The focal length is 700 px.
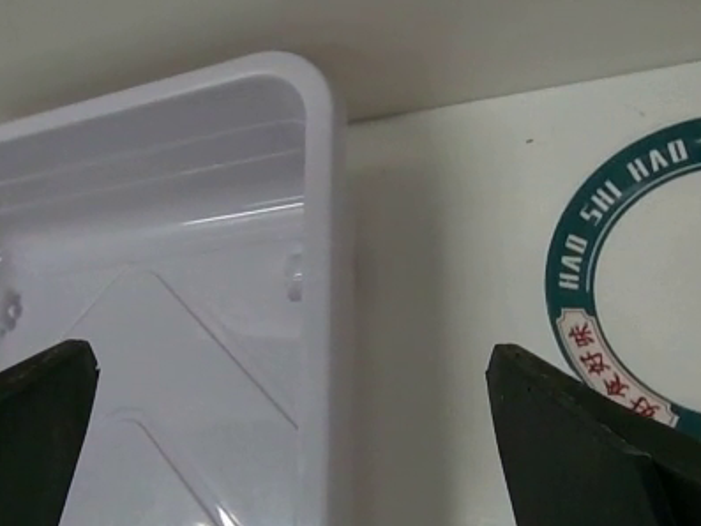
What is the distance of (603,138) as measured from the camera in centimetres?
40.6

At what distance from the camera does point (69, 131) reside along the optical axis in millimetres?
425

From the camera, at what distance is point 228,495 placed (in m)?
0.413

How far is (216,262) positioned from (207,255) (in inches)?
0.40

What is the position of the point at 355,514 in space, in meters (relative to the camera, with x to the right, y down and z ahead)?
(0.003, 0.140, 0.385)

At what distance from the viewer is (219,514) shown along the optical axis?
411 mm

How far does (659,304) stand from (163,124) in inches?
11.65

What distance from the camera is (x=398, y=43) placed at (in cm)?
39.6

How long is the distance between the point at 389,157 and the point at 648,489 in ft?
1.266

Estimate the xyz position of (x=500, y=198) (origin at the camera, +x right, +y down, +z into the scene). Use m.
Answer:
(0.088, -0.038, 0.416)

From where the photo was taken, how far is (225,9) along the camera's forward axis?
0.375 metres

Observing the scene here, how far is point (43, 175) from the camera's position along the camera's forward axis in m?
0.473

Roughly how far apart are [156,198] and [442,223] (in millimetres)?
205

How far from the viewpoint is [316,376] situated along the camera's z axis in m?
0.302

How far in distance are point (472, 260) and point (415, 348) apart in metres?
0.061

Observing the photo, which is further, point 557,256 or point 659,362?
point 557,256

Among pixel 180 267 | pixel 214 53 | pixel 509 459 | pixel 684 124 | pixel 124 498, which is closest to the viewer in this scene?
pixel 509 459

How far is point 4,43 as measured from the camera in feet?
1.328

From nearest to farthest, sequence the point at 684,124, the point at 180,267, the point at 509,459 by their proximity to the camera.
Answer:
the point at 509,459
the point at 684,124
the point at 180,267

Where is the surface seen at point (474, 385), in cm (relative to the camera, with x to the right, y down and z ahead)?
(6.8, 6.8, 38.5)

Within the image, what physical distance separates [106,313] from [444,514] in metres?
0.278

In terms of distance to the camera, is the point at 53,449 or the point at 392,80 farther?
the point at 392,80
